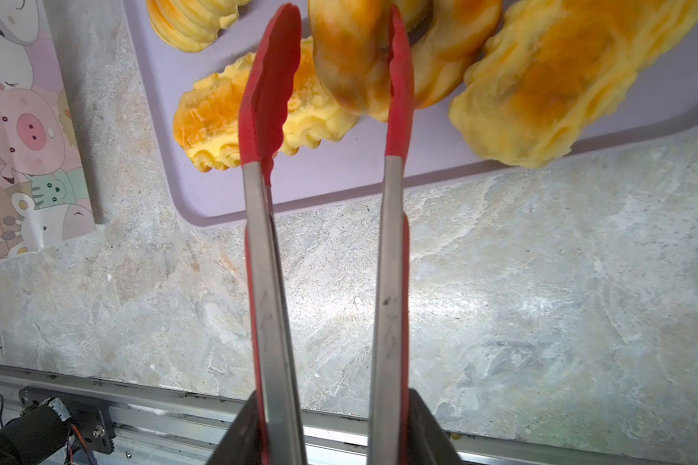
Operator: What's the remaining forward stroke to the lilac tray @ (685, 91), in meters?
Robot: The lilac tray @ (685, 91): 0.108 meters.
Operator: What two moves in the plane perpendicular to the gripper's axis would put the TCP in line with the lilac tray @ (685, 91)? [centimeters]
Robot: Shift 18.3 centimeters right and 7.7 centimeters up.
